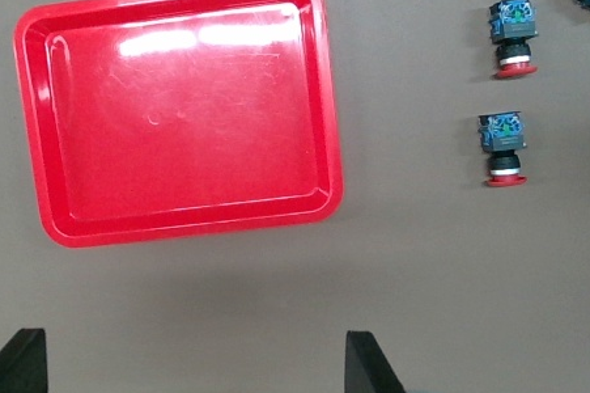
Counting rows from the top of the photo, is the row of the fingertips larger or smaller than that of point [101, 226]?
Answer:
larger
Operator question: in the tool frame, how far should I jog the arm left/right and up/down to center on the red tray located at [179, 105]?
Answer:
left 4.5 cm / up 7.6 cm
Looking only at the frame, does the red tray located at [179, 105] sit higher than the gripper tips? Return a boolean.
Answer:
true
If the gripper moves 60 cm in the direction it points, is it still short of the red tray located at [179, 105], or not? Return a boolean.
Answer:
false
